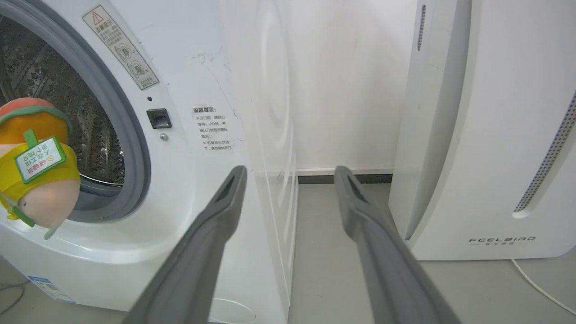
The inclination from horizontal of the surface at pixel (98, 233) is 89 deg.
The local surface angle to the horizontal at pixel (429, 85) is 90 deg.
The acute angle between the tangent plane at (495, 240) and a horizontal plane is 85 deg.
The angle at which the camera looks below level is 31 deg.
